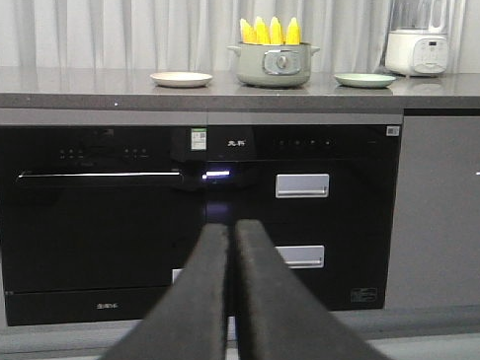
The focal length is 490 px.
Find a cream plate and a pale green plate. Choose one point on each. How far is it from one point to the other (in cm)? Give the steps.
Cream plate: at (180, 79), depth ≈ 159.9 cm
Pale green plate: at (366, 80), depth ≈ 156.6 cm
Difference in the image plane ≈ 59.9 cm
Depth difference = 159.9 - 156.6 = 3.3 cm
Straight-line distance = sqrt(difference in the image plane^2 + depth difference^2) = sqrt(59.9^2 + 3.3^2) = 60.0 cm
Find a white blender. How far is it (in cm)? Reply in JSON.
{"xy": [418, 29], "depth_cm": 192.2}
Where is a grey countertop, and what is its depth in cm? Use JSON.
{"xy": [478, 93], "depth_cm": 155.3}
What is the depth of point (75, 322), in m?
1.495
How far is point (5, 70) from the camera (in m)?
1.780
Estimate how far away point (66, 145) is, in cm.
136.5
